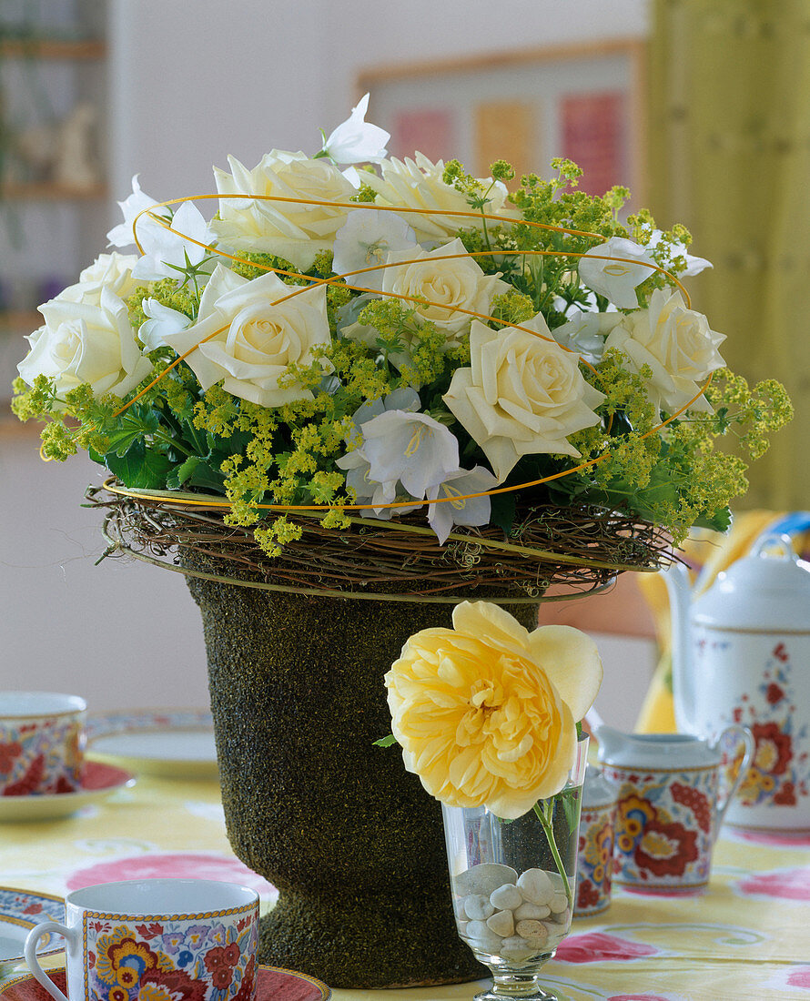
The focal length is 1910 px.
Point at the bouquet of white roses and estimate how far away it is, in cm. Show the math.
Pixel: (398, 353)
Edges: (31, 336), (782, 389)
Apparent size = √((782 - 31)² + (389 - 336)²) = 753 px
True size ≈ 35.7 cm
Distance = focal length × true size / apparent size = 1910 × 35.7 / 753 = 90.6 cm
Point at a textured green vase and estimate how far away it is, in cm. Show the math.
Pixel: (330, 786)
Edges: (273, 593), (388, 984)
Apparent size = √((388 - 273)² + (984 - 593)²) = 408 px
True size ≈ 20.1 cm
Distance = focal length × true size / apparent size = 1910 × 20.1 / 408 = 94.1 cm
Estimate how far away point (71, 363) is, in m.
0.91
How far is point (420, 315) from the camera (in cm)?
88.0
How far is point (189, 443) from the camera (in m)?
0.94
